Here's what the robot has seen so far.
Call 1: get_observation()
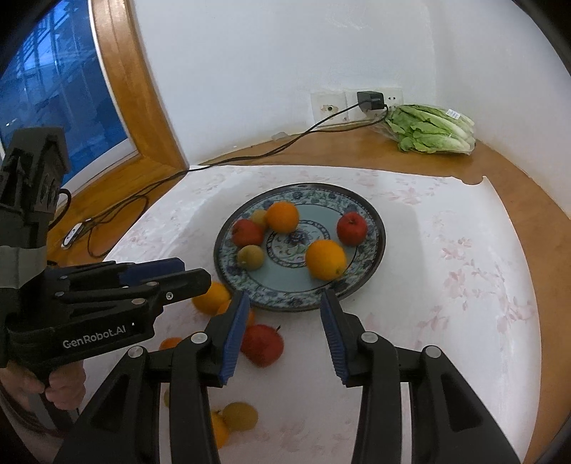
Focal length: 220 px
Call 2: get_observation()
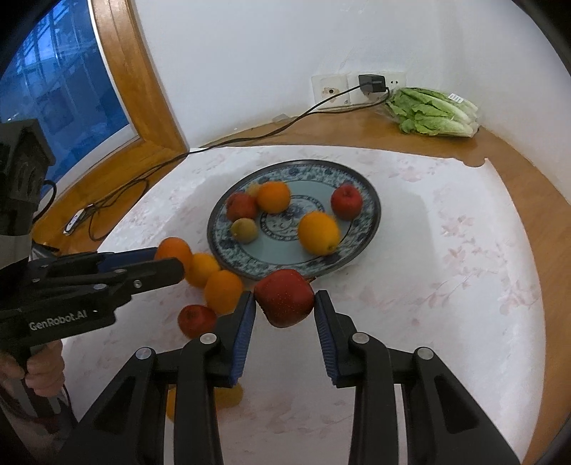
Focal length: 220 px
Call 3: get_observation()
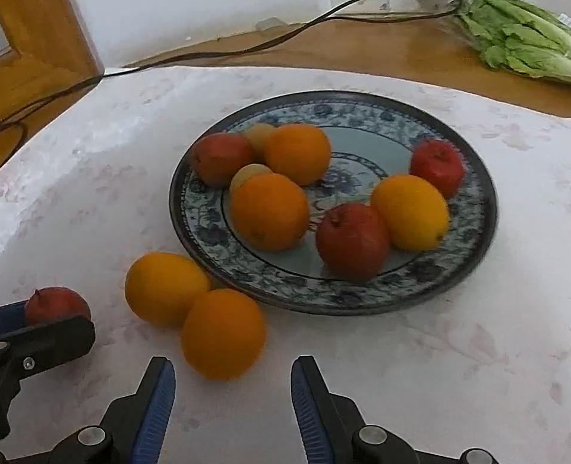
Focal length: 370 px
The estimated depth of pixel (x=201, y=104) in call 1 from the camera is 39.3 cm.
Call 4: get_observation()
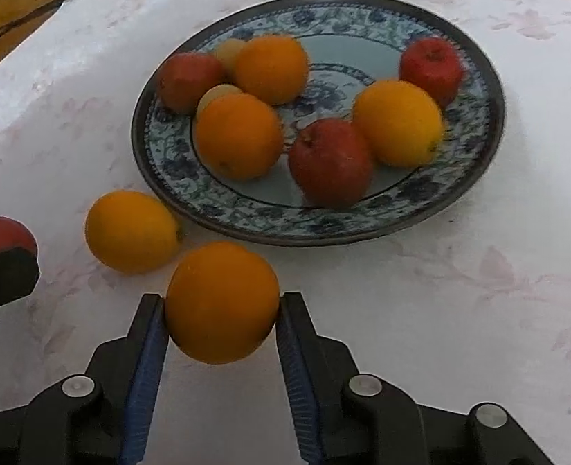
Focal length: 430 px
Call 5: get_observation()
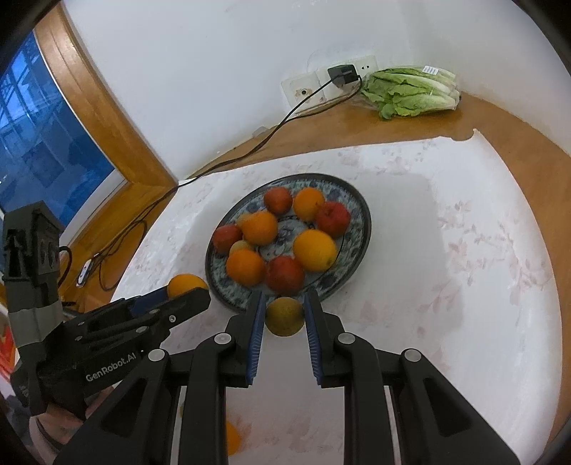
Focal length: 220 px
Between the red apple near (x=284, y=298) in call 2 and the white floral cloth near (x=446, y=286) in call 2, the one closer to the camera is the red apple.
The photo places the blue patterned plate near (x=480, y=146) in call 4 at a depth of 15.5 cm.
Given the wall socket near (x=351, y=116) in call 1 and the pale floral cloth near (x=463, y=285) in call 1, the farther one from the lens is the wall socket.
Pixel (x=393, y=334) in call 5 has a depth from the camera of 13.4 cm.
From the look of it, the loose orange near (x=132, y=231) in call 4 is 14.8 cm from the camera.
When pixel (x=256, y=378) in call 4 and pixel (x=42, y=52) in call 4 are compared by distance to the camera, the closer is pixel (x=256, y=378) in call 4.
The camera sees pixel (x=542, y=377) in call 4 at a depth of 12.0 cm.
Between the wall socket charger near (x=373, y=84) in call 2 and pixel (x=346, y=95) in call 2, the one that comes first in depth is the wall socket charger near (x=373, y=84) in call 2.
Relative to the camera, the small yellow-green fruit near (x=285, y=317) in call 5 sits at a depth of 11.2 cm.
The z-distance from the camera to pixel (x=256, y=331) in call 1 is 14.5 cm.
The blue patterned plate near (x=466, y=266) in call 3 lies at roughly 14.4 cm from the camera.
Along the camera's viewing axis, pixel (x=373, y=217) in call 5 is 20.4 cm out.
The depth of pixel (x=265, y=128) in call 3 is 20.9 cm.
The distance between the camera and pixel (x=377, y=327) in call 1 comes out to 15.5 cm.
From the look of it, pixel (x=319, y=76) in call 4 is 21.0 cm from the camera.
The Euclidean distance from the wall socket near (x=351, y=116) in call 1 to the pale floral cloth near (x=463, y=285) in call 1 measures 48.1 cm.
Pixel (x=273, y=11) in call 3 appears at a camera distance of 43.7 cm.
